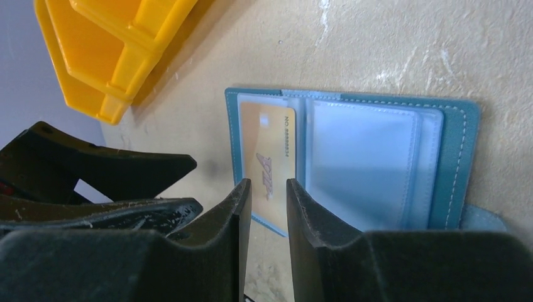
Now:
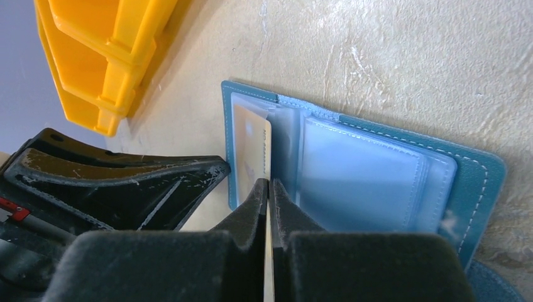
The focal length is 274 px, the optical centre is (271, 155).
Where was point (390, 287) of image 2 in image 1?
on the gripper
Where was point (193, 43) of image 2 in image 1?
[225, 31]
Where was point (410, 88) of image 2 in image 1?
[516, 100]
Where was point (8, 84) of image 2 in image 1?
out of view
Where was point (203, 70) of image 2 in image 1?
[237, 61]
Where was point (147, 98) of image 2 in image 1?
[159, 86]
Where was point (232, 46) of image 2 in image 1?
[278, 39]
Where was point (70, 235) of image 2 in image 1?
hidden
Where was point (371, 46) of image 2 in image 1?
[468, 51]
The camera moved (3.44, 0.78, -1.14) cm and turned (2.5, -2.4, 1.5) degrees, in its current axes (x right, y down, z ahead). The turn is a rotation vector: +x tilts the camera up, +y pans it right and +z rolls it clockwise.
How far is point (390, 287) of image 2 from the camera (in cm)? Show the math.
Same point in image 1: it moves with the camera, so can't triangulate
Depth: about 3.0 cm
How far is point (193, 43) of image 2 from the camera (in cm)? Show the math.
Same point in image 1: (225, 31)
Lens distortion: small
Corrected for the turn = (225, 31) rotated by (-2.5, 2.4, -1.5) degrees = (234, 47)
Disparity in x = 234 - 193 = 41 px
Pixels from centre = 234 - 271 = -37 px
Depth = (focal length * move right - pixels from centre * move ahead) / disparity = (274 * 3.44 - (-37) * (-1.14)) / 41 = (942.56 - 42.18) / 41 = 900.38 / 41 = 22.0 cm
